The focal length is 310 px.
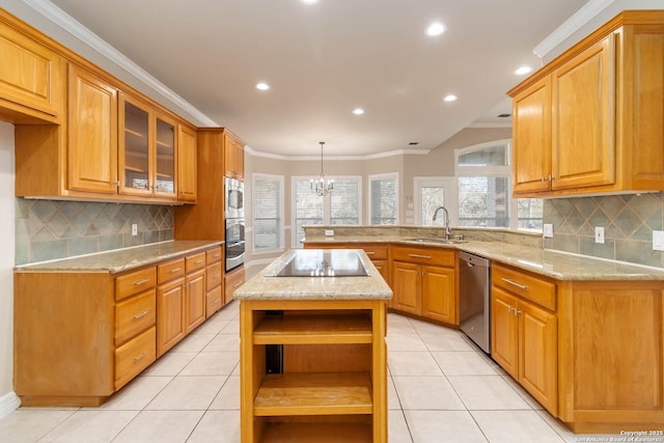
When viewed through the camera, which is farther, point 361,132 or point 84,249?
point 361,132

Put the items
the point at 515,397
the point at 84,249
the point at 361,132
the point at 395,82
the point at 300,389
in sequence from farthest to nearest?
the point at 361,132 > the point at 395,82 > the point at 84,249 > the point at 515,397 > the point at 300,389

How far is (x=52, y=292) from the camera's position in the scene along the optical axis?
195cm

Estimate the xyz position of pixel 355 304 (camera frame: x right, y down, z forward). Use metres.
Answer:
(0.10, 0.37, 1.39)

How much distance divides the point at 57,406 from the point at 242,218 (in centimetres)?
279

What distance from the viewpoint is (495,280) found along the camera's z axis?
7.89 ft

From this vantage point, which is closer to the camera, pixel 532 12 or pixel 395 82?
pixel 532 12

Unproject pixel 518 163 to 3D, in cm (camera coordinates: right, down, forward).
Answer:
(152, -48, 255)

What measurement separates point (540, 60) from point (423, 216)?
410cm

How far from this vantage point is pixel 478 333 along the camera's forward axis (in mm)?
2723

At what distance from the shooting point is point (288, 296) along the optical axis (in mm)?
1355

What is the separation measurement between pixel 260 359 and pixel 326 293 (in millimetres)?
555

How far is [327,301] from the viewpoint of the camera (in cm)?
138

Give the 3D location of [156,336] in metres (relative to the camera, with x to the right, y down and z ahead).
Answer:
(-1.38, 0.90, 2.44)

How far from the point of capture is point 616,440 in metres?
1.68

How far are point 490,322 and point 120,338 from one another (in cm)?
272

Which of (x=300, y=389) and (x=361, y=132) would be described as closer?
(x=300, y=389)

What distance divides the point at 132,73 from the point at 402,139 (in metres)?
4.41

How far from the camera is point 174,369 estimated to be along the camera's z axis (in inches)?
96.8

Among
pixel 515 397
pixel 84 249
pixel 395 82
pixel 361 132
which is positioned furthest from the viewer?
pixel 361 132

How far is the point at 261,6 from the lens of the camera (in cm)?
211

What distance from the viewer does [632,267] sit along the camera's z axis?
185 centimetres

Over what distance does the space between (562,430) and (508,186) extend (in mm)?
5661
